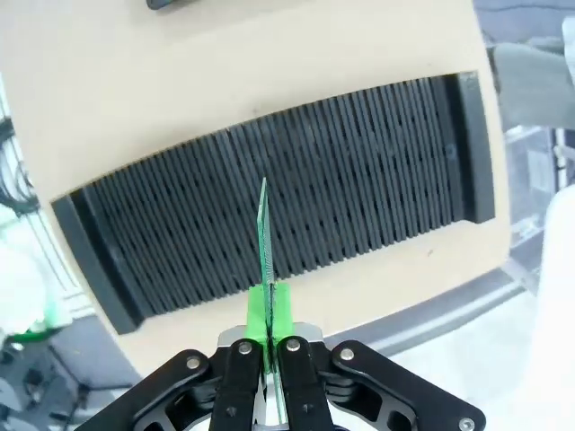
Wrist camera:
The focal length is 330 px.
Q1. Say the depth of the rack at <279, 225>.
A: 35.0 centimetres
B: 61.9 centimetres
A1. A

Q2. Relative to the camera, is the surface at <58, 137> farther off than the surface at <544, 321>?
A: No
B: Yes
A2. A

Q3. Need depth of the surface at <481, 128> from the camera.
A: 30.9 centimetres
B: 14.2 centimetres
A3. A

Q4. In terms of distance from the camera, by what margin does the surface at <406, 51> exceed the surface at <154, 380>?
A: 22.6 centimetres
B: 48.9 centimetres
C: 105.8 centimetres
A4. A

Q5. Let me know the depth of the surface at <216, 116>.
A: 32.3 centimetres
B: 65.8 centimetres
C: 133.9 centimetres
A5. A

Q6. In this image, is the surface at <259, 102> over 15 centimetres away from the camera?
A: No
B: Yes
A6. B

